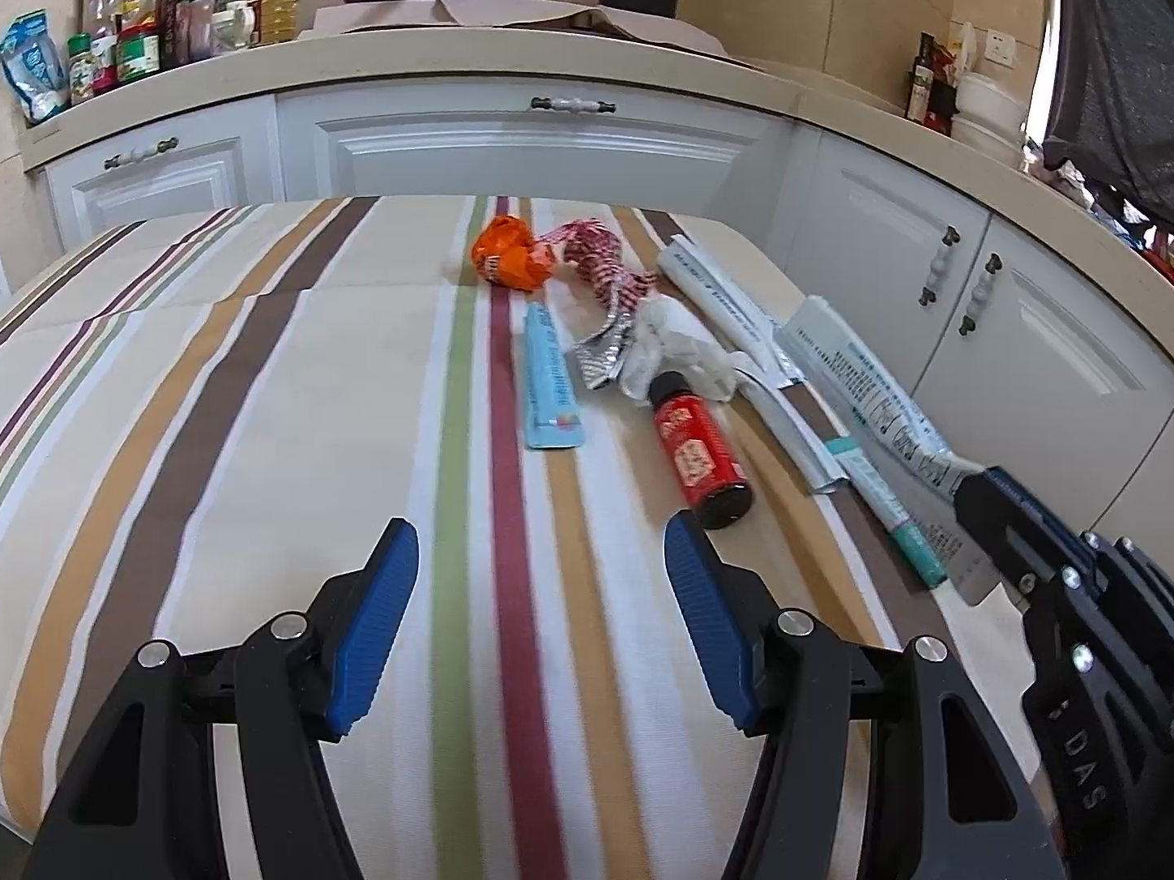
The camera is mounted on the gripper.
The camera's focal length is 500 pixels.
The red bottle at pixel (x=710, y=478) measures 0.022 m across.
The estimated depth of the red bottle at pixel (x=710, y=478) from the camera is 0.163 m.
